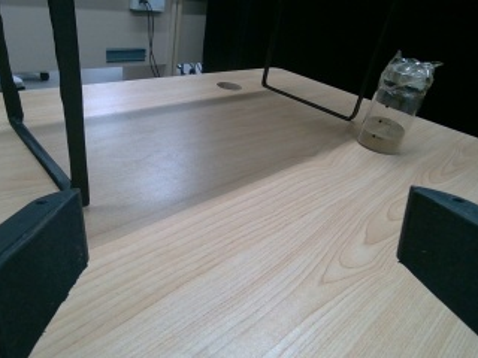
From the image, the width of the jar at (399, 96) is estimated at 6.5 centimetres.
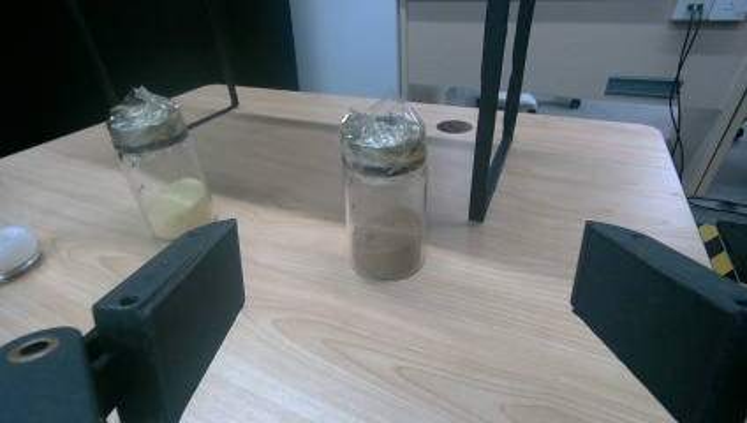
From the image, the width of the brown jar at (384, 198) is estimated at 5.9 centimetres.
